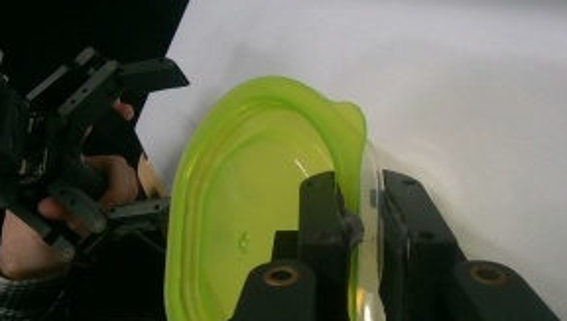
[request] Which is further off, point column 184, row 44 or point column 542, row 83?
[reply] point column 184, row 44
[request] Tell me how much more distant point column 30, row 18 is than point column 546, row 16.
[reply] 34.6 inches
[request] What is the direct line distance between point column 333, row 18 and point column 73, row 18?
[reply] 39.0 inches
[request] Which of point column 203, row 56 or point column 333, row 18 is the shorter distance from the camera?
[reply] point column 333, row 18
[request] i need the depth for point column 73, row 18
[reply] 41.6 inches
